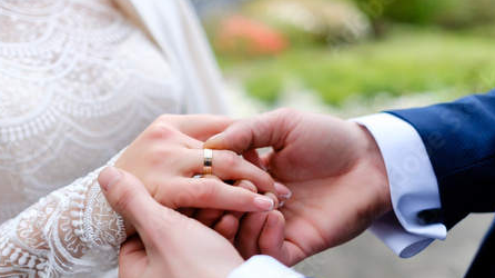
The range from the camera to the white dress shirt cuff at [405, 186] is 48.9 cm.
